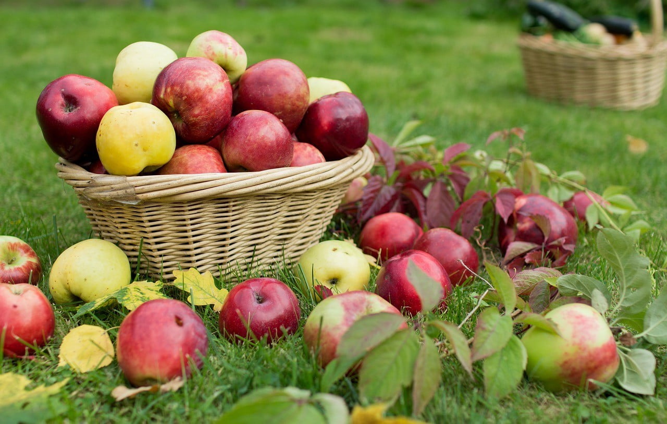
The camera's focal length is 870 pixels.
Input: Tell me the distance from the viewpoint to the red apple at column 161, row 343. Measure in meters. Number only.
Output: 0.678
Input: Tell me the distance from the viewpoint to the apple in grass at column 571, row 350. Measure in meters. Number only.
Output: 0.688
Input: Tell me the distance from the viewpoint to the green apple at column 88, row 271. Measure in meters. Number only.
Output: 0.802
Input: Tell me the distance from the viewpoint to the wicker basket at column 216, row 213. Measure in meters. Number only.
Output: 0.815
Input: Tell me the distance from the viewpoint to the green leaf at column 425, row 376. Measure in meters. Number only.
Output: 0.637
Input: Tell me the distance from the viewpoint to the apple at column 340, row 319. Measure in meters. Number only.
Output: 0.700
